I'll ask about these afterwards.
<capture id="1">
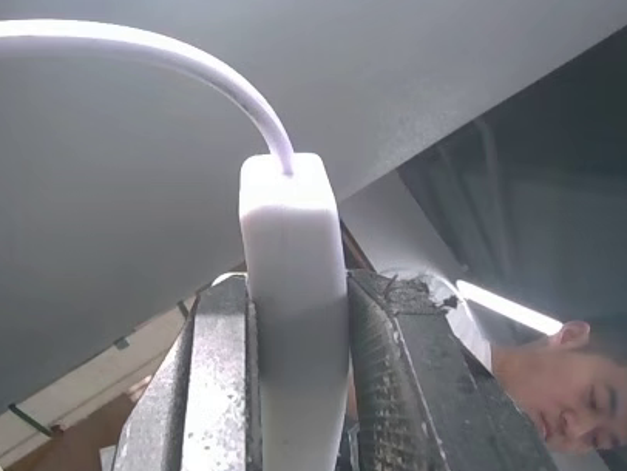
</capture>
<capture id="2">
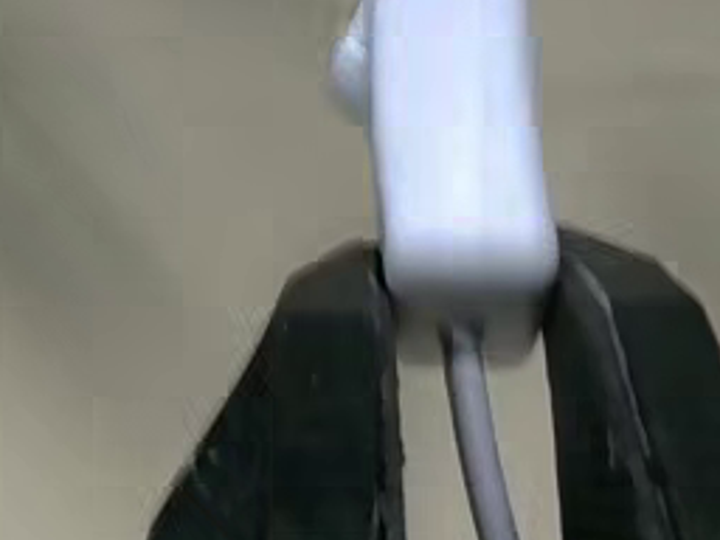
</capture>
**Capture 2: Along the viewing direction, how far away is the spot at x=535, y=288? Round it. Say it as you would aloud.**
Three inches

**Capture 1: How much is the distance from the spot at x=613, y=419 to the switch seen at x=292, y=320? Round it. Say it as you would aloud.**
Thirty-two inches

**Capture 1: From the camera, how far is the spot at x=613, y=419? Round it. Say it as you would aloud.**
Thirty-one inches

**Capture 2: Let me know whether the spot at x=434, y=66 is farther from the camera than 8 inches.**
No

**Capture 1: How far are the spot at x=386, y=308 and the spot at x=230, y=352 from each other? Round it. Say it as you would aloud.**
One inch

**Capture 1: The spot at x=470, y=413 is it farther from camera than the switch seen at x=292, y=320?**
No

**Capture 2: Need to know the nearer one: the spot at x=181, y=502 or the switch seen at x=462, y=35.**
The spot at x=181, y=502

